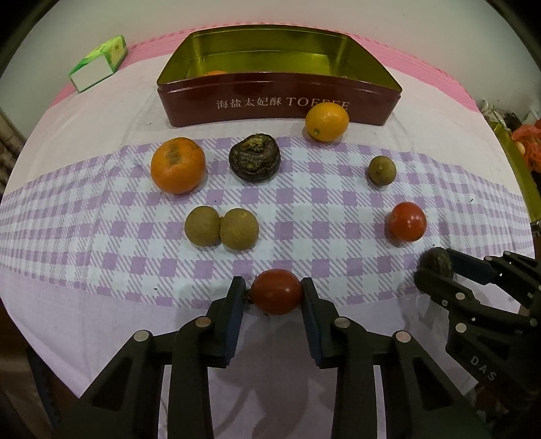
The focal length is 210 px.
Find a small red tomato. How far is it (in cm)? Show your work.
Position in the image: (276, 291)
Endpoints: (250, 292), (302, 292)
Size in the image = 302 − 250 = 52 px
Physical size ≈ 2.7 cm
Depth = focal length × physical size / size in the image = 210 × 2.7 / 52 = 10.9 cm
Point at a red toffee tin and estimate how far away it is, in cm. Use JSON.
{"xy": [236, 105], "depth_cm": 15.7}
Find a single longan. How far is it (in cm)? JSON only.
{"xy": [381, 169], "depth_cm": 14.2}
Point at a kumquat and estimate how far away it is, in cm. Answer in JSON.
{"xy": [327, 121], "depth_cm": 14.6}
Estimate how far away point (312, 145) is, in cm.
16.7
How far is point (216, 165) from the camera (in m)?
0.155
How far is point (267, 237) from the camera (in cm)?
13.8
